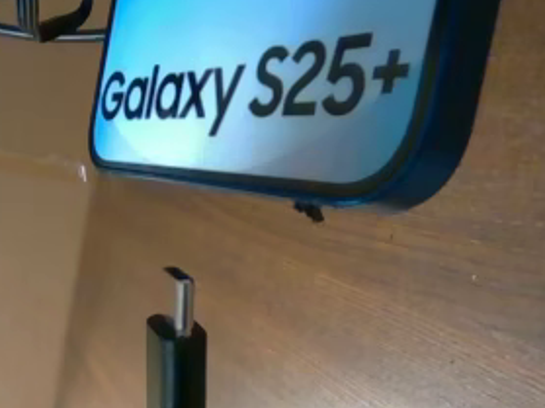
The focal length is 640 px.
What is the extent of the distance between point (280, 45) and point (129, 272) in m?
0.594

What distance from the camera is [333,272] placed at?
37.9 cm

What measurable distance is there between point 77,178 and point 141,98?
731 mm

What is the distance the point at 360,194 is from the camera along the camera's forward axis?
0.225ft

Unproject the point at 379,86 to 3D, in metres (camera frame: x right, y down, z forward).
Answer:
(0.011, -0.012, 0.069)

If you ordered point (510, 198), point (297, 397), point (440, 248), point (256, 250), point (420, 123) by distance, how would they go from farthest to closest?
point (256, 250), point (297, 397), point (440, 248), point (510, 198), point (420, 123)

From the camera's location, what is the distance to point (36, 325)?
0.789m

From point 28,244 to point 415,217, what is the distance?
58.5 cm

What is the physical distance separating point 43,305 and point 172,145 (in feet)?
2.511

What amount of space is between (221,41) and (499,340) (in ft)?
0.760

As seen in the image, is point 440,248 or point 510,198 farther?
point 440,248

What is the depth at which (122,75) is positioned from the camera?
0.365 feet

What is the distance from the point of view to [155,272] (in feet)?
1.949

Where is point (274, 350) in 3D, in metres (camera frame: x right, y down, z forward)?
(0.000, 0.096, 0.415)

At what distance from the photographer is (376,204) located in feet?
0.224

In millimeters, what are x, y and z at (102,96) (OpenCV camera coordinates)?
(-32, -20, 115)

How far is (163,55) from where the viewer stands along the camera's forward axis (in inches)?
4.01

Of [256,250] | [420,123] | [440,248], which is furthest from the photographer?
[256,250]

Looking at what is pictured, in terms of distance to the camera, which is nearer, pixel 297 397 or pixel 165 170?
pixel 165 170

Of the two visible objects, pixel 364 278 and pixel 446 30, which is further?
pixel 364 278

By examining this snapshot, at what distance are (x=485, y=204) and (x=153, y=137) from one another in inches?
9.06

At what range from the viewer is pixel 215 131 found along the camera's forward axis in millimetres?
88

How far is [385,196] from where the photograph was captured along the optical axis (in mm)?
68
